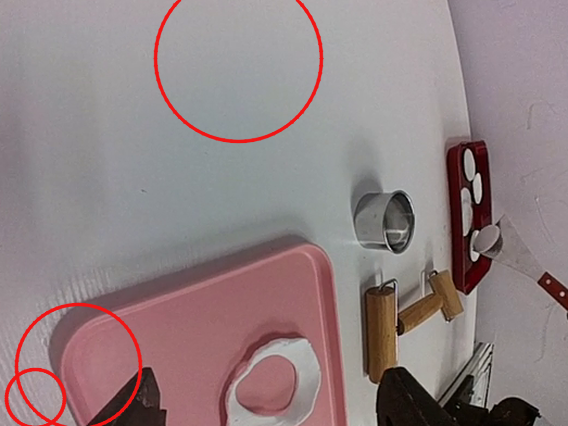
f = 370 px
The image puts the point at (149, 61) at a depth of 21 cm.
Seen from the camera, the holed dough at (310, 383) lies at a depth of 30 cm.
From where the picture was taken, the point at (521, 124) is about 54 cm away.
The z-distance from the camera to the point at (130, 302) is 20 cm.
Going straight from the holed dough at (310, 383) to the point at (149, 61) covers 28 cm.
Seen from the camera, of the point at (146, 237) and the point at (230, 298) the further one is the point at (230, 298).
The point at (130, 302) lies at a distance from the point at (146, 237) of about 4 cm.
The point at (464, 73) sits 60 cm from the camera.
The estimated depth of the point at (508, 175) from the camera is 58 cm.
